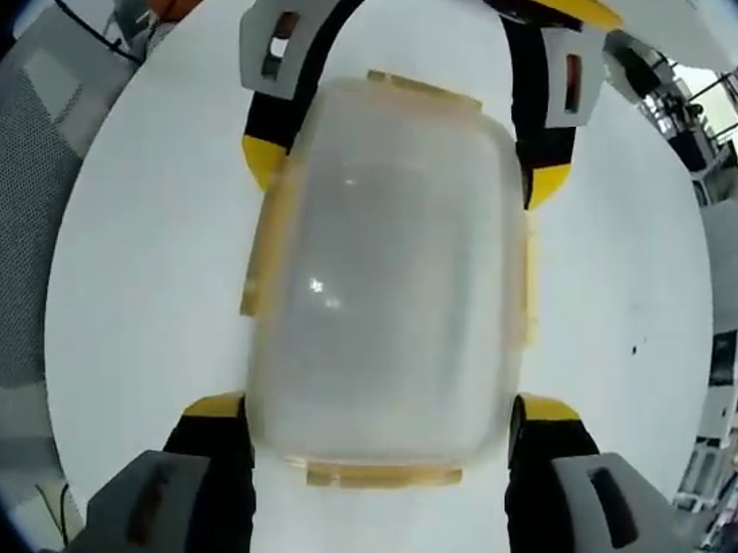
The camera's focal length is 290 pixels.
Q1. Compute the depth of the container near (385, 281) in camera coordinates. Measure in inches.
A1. Its depth is about 5.8 in.

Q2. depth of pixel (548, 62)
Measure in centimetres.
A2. Somewhere near 6.1 cm.

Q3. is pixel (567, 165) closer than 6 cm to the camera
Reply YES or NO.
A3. NO

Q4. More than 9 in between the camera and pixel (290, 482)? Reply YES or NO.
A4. NO

